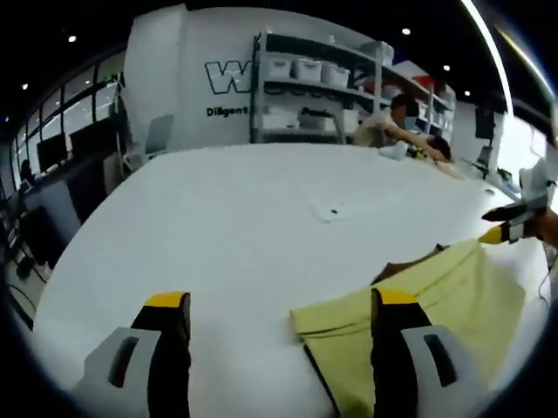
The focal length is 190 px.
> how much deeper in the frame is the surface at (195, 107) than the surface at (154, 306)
71.0 inches.
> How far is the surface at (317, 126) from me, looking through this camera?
98.8 inches.
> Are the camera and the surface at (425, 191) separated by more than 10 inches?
Yes.
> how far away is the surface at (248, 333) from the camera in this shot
4.8 inches.
